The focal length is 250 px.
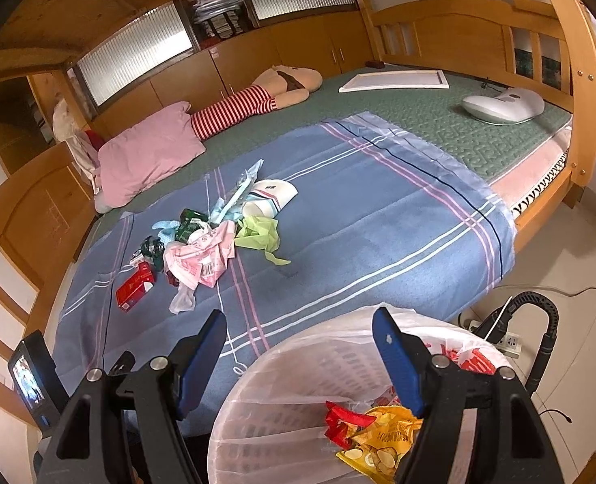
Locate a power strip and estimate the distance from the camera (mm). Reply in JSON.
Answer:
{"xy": [504, 340], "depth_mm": 413}

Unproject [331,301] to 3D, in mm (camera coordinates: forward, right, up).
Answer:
(289, 40, -71)

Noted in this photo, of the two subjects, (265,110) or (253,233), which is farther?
(265,110)

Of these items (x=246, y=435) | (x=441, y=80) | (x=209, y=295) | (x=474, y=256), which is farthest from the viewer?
(x=441, y=80)

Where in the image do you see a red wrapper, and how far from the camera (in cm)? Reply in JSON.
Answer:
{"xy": [342, 421], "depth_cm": 25.8}

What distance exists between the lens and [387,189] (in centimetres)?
39.7

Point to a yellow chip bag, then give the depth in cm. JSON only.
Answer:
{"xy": [380, 439], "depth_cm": 23.1}

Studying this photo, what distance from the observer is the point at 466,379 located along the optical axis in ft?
0.193

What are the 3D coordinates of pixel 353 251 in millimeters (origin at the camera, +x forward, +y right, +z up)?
(328, 74, -13)

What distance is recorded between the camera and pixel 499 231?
0.284 meters

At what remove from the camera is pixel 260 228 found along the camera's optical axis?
0.370 meters

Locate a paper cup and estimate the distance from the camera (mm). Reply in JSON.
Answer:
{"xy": [271, 198], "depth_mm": 418}

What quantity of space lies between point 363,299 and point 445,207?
0.195 meters

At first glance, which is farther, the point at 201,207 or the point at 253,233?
the point at 201,207

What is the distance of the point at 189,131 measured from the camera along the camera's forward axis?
0.953 metres

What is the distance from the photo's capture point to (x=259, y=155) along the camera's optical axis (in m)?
0.671

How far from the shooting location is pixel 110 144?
2.871 ft

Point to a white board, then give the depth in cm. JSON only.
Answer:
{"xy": [394, 82], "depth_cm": 90.9}

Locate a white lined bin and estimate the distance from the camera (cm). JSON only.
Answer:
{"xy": [281, 427], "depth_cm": 23.7}

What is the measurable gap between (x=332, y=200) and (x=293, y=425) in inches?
13.73

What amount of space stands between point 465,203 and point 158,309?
1.742 feet

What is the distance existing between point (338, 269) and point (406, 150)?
0.321 metres

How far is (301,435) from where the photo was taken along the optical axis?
0.247 m
